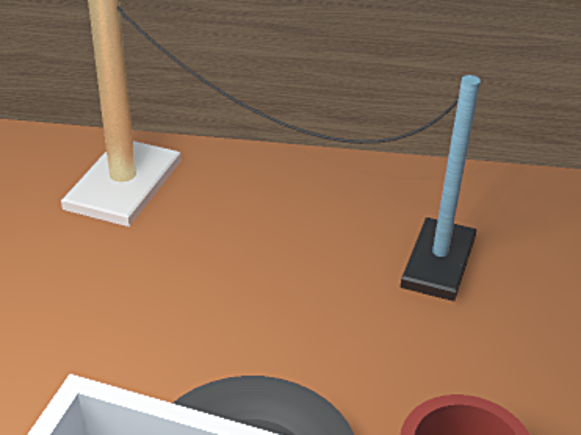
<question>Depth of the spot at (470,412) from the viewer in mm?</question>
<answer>about 680 millimetres</answer>
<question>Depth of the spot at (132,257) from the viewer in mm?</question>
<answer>about 867 millimetres</answer>
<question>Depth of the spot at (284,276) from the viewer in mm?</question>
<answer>about 853 millimetres</answer>
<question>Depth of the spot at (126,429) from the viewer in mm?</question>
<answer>about 524 millimetres</answer>
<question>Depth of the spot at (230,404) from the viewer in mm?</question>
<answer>about 718 millimetres</answer>
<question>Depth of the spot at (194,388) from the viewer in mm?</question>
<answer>about 723 millimetres</answer>
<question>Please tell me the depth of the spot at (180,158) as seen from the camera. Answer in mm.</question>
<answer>about 987 millimetres</answer>
